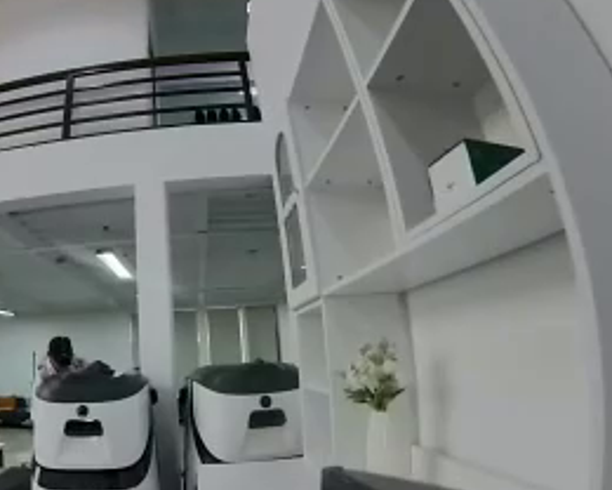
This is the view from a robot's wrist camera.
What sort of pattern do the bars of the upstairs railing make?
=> Parallel horizontal stripes
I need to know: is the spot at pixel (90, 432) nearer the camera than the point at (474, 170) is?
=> No
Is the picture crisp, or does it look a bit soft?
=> A bit soft and blurry
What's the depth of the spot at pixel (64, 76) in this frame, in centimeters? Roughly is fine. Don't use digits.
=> Two hundred fifty-five centimetres
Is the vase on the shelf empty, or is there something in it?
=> It's holding flowers
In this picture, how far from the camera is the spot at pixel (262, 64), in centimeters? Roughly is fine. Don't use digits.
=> Two hundred fifty-three centimetres
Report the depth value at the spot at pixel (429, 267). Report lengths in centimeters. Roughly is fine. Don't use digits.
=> Seventy-five centimetres
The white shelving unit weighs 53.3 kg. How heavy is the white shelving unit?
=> 53.3 kg
